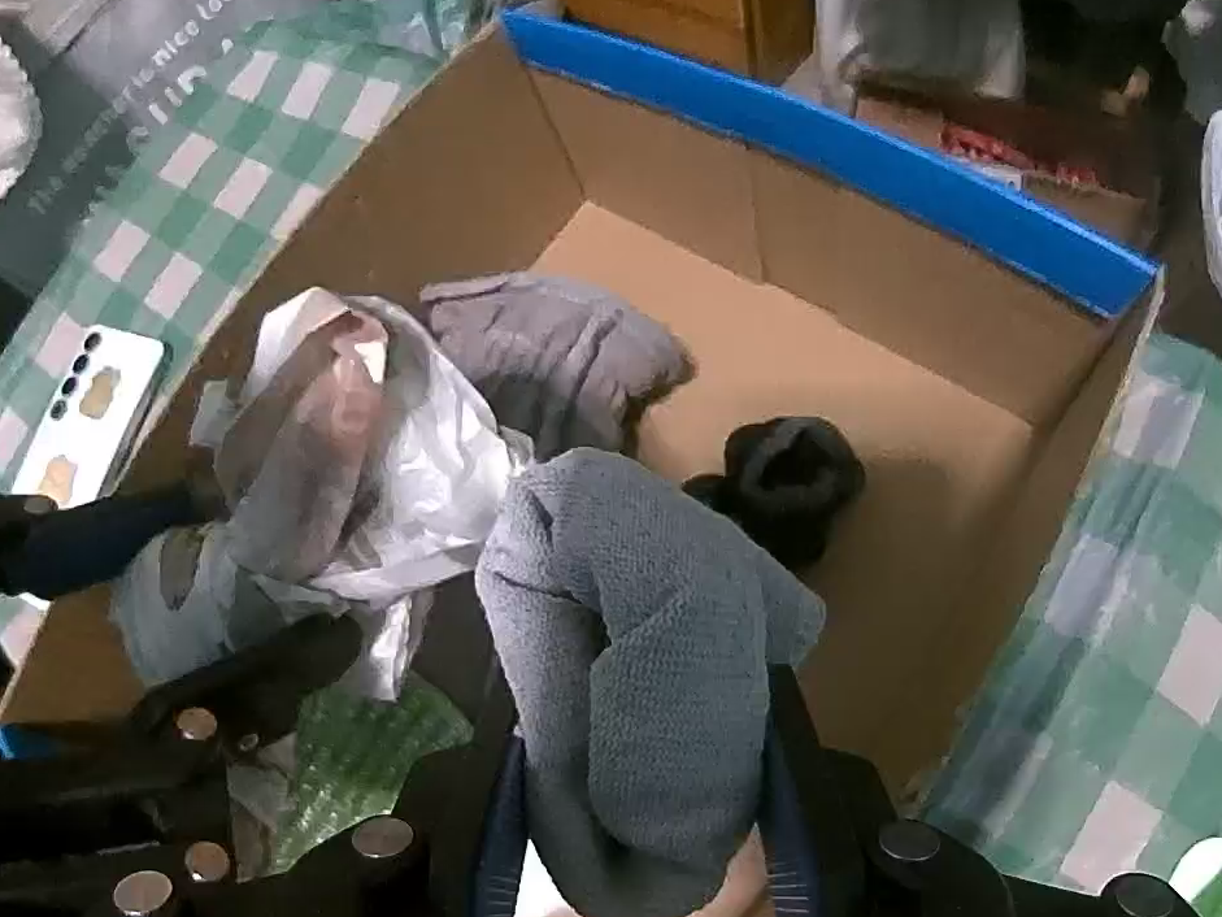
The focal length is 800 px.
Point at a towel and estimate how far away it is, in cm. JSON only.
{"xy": [644, 673], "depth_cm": 9.3}
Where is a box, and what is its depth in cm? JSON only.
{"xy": [840, 143], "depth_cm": 20.0}
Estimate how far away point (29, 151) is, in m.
0.343
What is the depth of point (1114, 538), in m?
0.241
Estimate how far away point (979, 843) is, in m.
0.222
